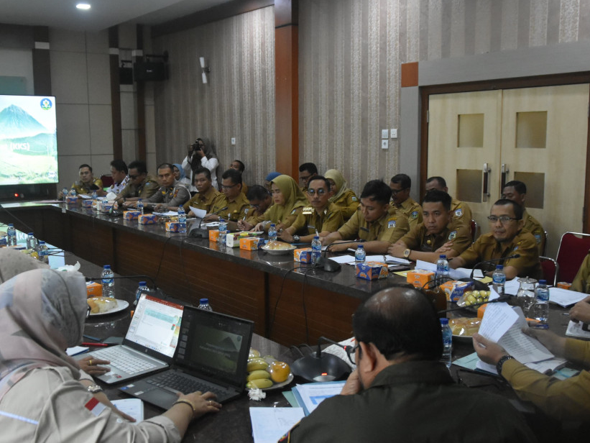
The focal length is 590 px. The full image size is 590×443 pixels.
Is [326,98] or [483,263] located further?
[326,98]

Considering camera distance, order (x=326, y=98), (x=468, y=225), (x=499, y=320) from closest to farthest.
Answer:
1. (x=499, y=320)
2. (x=468, y=225)
3. (x=326, y=98)

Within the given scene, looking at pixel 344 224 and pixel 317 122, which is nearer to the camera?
pixel 344 224

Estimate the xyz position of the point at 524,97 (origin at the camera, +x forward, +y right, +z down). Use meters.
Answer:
(4.83, 1.90, -1.02)

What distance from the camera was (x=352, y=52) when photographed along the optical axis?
6.22 meters

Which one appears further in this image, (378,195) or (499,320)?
(378,195)

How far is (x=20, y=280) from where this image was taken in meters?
1.35

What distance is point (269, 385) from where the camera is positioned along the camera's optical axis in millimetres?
1732

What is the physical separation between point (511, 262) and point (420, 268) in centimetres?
55

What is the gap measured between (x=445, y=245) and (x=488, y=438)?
265cm

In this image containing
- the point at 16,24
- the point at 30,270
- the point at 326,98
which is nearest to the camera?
the point at 30,270

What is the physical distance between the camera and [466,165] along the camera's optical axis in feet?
17.5

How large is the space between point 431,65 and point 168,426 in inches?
184

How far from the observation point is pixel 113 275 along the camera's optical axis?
3.09m

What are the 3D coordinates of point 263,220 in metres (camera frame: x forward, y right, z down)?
(5.43, -0.29, -0.01)

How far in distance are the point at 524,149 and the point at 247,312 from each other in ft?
9.01

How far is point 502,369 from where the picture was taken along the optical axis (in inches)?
66.4

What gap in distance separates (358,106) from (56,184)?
5202 mm

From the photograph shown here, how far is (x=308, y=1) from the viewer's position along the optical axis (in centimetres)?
669

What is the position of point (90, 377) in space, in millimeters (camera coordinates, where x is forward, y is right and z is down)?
(1722, -599, 455)

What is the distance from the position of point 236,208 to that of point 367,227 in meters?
1.73

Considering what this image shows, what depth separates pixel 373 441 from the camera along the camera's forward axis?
1070 millimetres

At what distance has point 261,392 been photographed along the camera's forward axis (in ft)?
5.56
